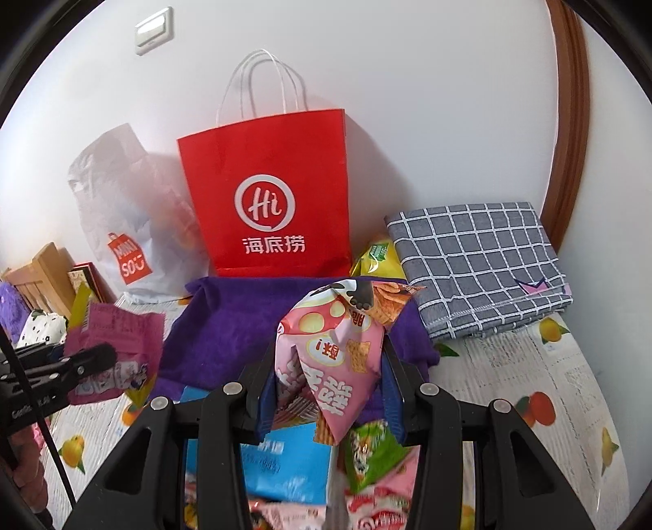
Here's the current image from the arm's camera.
(1) Is the camera more than 0.04 m away from point (289, 352)? Write 1 for yes and 0 for no.
Solution: 1
(2) What is the depth separation between point (126, 314) and point (206, 269), the farther of the two?
Solution: 0.250 m
(3) Tell me how far it is between point (132, 288) and point (289, 352).
Solution: 0.446 m
(4) Work out how far point (347, 72) is from the camera's viewpoint.
Solution: 0.292 m
(5) which is deeper point (132, 288) or point (313, 170)
Solution: point (132, 288)
(6) Where along the depth axis is point (225, 73), counting from the camera?
Solution: 0.280 m
(7) Point (126, 314) is how far from point (347, 72)?
Solution: 0.422 m
